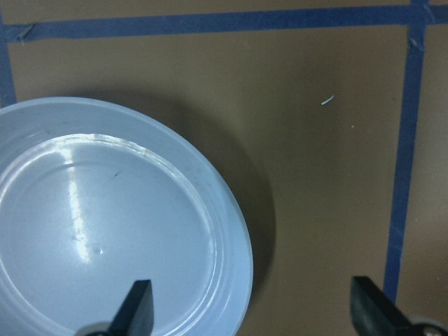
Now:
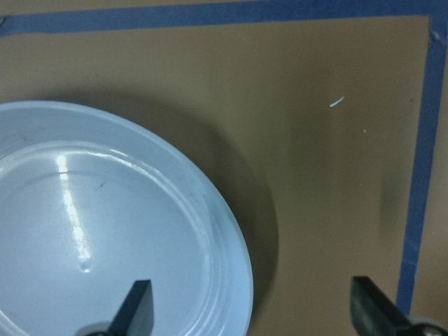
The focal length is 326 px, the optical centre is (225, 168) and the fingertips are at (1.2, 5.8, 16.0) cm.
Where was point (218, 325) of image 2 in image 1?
[221, 304]
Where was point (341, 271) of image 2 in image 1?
[334, 257]
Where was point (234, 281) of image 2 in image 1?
[236, 263]
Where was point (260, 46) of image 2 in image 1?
[259, 51]
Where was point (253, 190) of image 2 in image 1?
[254, 180]
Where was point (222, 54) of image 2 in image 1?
[226, 58]
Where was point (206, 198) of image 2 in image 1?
[212, 186]
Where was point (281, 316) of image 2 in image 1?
[279, 298]
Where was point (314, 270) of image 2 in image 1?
[309, 255]
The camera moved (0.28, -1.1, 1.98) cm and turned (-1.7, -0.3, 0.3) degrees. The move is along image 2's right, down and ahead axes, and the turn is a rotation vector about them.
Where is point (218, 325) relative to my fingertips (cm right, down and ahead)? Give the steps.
In image 1: (221, 304)
Lens distortion: small
With the camera's turn undone = (221, 304) rotated by (1.7, 0.3, -0.3) degrees = (223, 293)
Parallax in y = 293 - 325 = -32 px
Pixels from centre = 293 - 168 = 125 px
Depth = (focal length · move down - pixels from centre · move ahead) / parallax = (326 · (-1.1) - 125 · 1.98) / (-32) = (-358.6 - 247.5) / (-32) = -606.1 / (-32) = 18.9 cm
Right of the camera = (x - centre x) · depth / focal length = (218 - 225) · 18.9 / 326 = -0.4 cm
Down from the camera = (y - centre y) · depth / focal length = (325 - 168) · 18.9 / 326 = 9.1 cm
From the fingertips = (right, down, depth) - fingertips = (-0.4, 9.1, 18.9) - (1.2, 5.8, 16.0) = (-1.6, 3.3, 2.9) cm
Between the fingers? no
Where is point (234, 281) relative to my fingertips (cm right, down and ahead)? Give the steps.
In image 1: (236, 263)
Lens distortion: small
With the camera's turn undone = (236, 263) rotated by (1.7, 0.3, -0.3) degrees = (238, 253)
Parallax in y = 253 - 281 = -28 px
Pixels from centre = 253 - 168 = 85 px
Depth = (focal length · move down - pixels from centre · move ahead) / parallax = (326 · (-1.1) - 85 · 1.98) / (-28) = (-358.6 - 168.3) / (-28) = -526.9 / (-28) = 18.8 cm
Right of the camera = (x - centre x) · depth / focal length = (234 - 225) · 18.8 / 326 = 0.5 cm
Down from the camera = (y - centre y) · depth / focal length = (281 - 168) · 18.8 / 326 = 6.5 cm
From the fingertips = (right, down, depth) - fingertips = (0.5, 6.5, 18.8) - (1.2, 5.8, 16.0) = (-0.7, 0.7, 2.8) cm
Between the fingers? no
